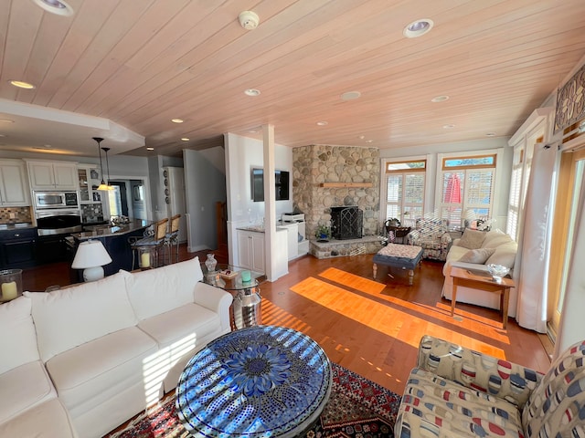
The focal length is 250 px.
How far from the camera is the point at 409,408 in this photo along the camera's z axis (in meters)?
1.30

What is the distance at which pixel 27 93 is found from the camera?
2521 millimetres

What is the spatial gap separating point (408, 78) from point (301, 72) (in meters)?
0.98

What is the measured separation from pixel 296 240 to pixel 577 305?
165 inches

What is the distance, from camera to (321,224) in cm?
599

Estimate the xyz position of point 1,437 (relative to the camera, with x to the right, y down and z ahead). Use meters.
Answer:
(-1.34, 1.01, 1.13)

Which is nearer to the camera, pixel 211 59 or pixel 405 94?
pixel 211 59

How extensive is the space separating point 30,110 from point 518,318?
6.19 meters

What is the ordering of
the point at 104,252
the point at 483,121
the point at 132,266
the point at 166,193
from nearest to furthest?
1. the point at 104,252
2. the point at 483,121
3. the point at 132,266
4. the point at 166,193

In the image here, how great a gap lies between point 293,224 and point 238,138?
2064 millimetres

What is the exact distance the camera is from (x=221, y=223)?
660 centimetres

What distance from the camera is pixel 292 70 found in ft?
6.71

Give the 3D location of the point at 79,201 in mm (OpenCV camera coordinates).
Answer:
(-5075, -424, 5832)

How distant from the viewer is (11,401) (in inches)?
51.0

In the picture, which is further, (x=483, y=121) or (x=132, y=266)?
(x=132, y=266)

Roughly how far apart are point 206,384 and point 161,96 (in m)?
2.72

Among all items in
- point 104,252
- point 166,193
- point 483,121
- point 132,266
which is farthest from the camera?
point 166,193

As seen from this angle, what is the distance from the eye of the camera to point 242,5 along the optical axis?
1.31 metres

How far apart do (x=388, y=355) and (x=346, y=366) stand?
46 cm

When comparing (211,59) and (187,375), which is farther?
(211,59)

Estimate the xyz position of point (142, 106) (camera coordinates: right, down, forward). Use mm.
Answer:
(-1803, -1354, 2941)

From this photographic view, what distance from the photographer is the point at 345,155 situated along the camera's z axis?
6.04 m

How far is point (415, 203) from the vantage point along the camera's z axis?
242 inches
